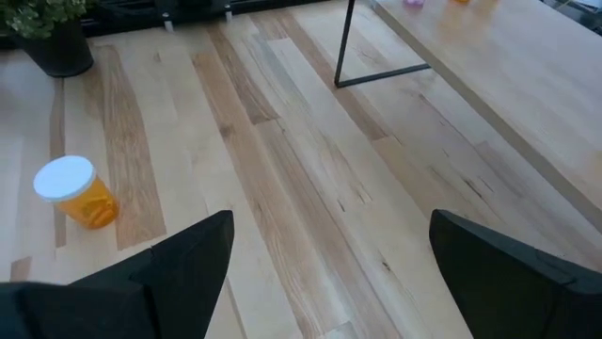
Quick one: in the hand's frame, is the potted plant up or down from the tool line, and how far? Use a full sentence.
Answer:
For the arm to point straight at the potted plant, its up/down shift in the gripper's own frame is 9.3 cm up.
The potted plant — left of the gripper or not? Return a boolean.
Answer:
True
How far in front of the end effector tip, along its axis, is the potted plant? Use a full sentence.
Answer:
Only counting the approach direction, the potted plant is forward of the fingertip plane by 27.6 cm.
